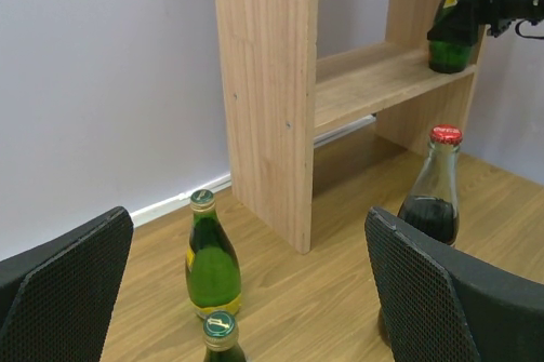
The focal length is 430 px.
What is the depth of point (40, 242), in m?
0.67
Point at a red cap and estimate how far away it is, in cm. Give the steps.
Position in the image: (447, 134)
Opposite edges: (430, 131), (462, 137)
Span in the image = sqrt((462 - 430)^2 + (137 - 131)^2) = 33 px
Real span: about 2.7 cm
Depth = focal length * real span / span in the image = 430 * 2.7 / 33 = 35.2 cm
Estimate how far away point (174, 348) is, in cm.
51.6
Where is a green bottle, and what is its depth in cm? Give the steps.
Position in the image: (213, 277)
Opposite edges: (186, 256), (234, 249)
Span in the image = sqrt((234 - 186)^2 + (256 - 249)^2) = 49 px
Real span: about 5.9 cm
Depth = focal length * real span / span in the image = 430 * 5.9 / 49 = 51.8 cm
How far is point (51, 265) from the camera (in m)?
0.10
